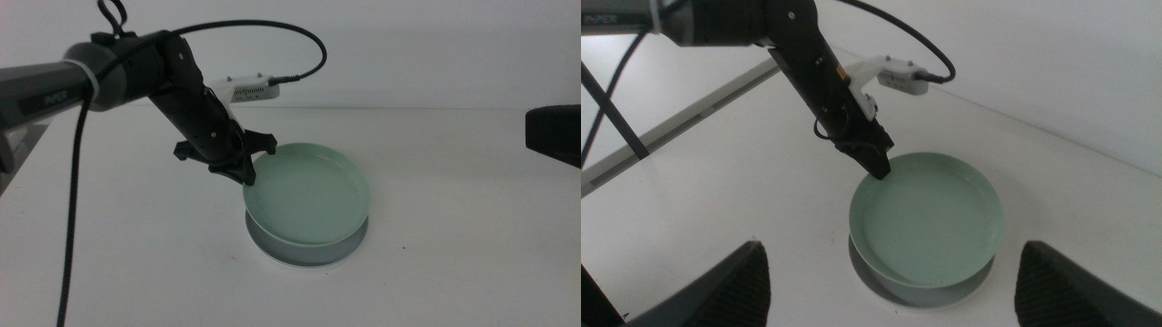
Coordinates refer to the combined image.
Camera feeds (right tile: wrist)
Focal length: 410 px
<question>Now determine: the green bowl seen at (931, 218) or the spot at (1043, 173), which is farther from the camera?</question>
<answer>The spot at (1043, 173)</answer>
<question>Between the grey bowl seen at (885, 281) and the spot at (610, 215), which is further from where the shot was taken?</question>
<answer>The spot at (610, 215)</answer>
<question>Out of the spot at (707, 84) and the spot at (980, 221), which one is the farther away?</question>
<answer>The spot at (707, 84)</answer>
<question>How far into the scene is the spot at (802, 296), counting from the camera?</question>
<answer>500 mm</answer>
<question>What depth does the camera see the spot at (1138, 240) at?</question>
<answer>516 mm</answer>
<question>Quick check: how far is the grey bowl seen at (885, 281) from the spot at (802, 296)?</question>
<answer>102 mm</answer>
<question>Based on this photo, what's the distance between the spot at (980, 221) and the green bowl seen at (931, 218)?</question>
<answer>60 mm</answer>
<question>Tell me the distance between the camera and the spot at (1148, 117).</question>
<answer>532 mm</answer>
